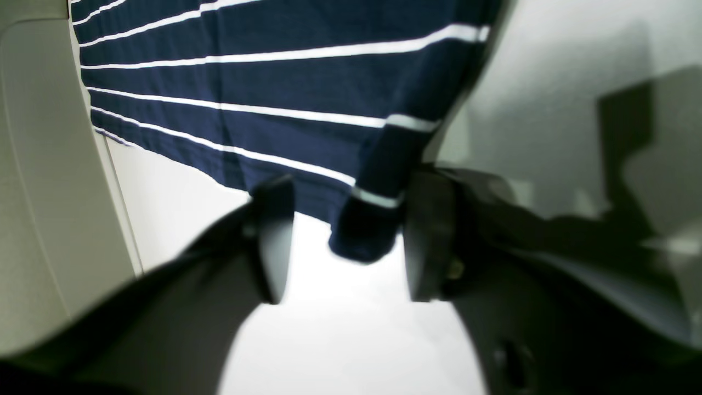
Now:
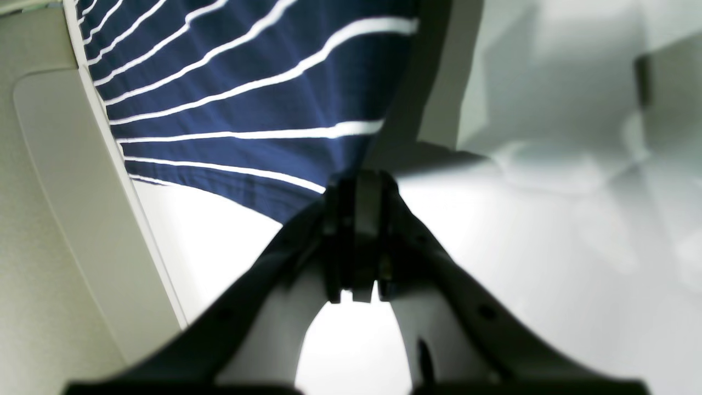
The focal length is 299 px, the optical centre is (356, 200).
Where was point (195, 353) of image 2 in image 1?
on the gripper
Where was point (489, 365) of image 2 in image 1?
on the gripper
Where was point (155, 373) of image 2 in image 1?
on the gripper
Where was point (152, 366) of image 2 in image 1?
on the gripper
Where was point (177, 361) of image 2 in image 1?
on the gripper
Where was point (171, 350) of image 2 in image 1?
on the gripper
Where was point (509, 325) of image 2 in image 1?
on the gripper
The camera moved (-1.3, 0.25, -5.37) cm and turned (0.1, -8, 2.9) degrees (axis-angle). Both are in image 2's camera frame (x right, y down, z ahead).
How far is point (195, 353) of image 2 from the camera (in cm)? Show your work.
In image 1: it moves with the camera, so can't triangulate
Depth by eye ~ 5.2 cm
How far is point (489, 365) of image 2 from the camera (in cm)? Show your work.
In image 1: it moves with the camera, so can't triangulate
Depth by eye ~ 5.0 cm
